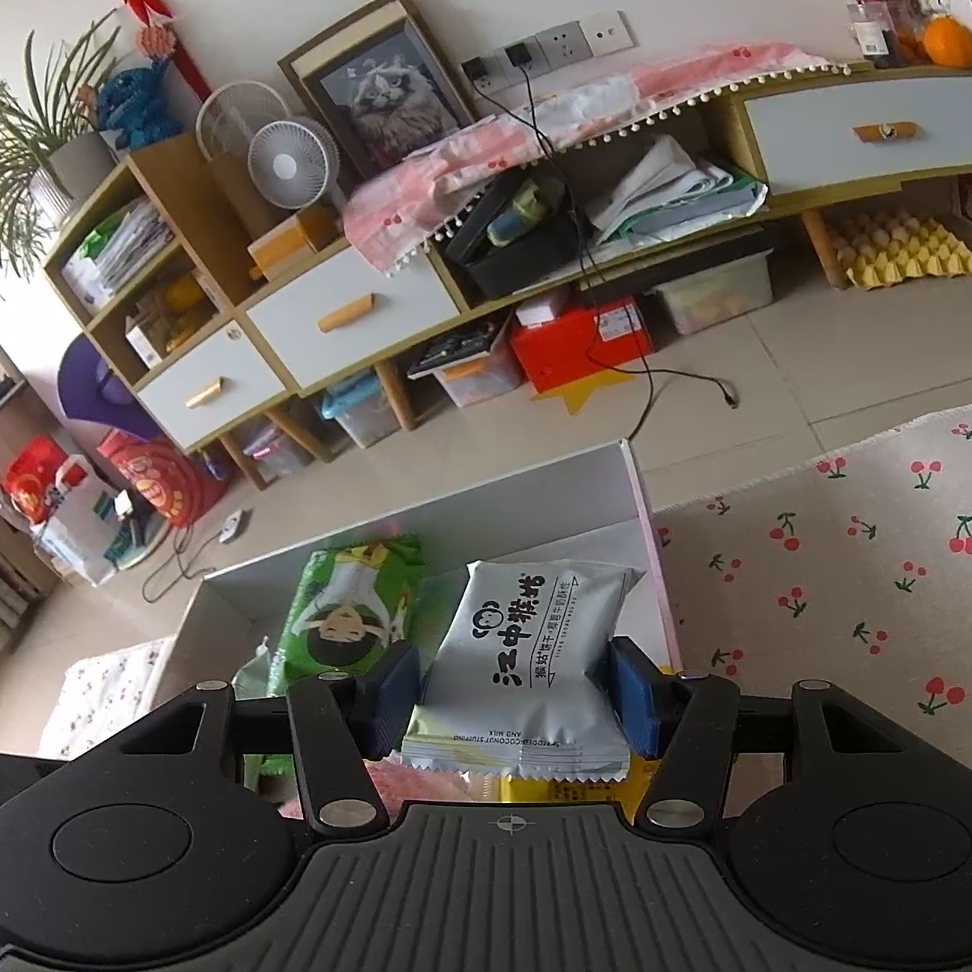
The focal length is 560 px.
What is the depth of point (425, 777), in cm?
18.4
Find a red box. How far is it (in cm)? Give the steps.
Pixel: (576, 345)
Edge pixels: (519, 362), (641, 319)
Apparent size = √((641 − 519)² + (362 − 319)²) = 129 px
True size ≈ 22.4 cm
Distance from the camera = focal length × true size ÷ apparent size = 560 × 22.4 ÷ 129 = 97.2 cm
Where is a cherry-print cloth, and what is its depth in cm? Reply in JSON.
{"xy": [929, 568], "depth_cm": 16.4}
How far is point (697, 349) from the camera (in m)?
0.87
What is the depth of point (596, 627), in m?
0.13
